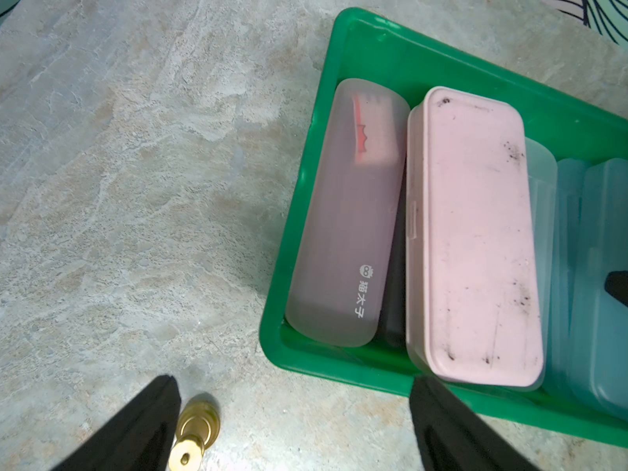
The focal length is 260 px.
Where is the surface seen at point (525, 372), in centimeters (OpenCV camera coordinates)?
(14.3, 8.8, 19.0)

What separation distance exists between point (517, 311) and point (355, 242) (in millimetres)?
122

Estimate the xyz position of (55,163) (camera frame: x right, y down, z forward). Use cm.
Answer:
(-20.2, -5.3, 19.1)

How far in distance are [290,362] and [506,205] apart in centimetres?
19.9

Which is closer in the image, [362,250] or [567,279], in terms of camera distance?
[362,250]

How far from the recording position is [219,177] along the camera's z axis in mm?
219

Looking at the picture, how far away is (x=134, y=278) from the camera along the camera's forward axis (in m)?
0.189

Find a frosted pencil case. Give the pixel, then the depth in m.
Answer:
[343, 219], 0.212 m

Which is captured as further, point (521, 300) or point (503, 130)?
point (503, 130)

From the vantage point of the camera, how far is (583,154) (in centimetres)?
27.7

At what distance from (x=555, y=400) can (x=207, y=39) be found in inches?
15.80

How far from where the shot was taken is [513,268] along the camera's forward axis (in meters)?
0.206

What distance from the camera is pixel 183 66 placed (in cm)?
23.0

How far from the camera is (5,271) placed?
0.171 metres

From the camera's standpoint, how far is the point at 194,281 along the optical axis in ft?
0.652

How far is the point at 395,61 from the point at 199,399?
0.980 ft

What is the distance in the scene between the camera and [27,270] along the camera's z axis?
174 mm

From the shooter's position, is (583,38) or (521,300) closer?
(521,300)
